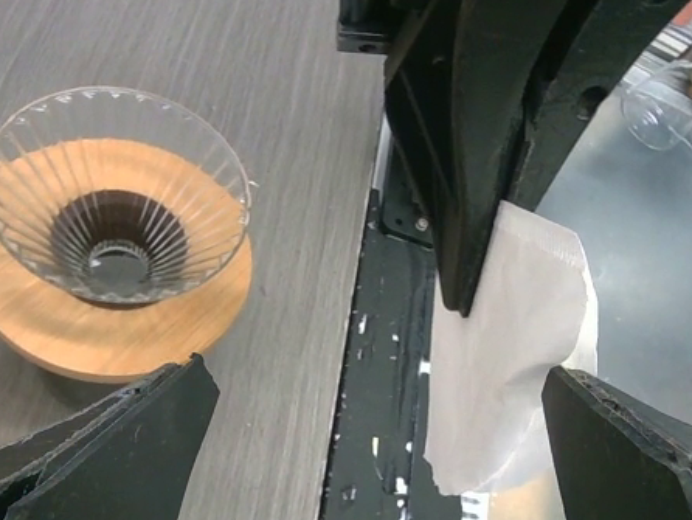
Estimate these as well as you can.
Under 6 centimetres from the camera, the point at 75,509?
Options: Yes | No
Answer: No
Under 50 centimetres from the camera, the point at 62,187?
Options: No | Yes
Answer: Yes
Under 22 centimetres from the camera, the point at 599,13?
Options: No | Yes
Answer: Yes
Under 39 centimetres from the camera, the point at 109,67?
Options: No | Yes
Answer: No
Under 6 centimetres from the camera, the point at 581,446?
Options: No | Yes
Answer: No
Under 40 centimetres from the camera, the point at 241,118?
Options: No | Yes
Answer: No
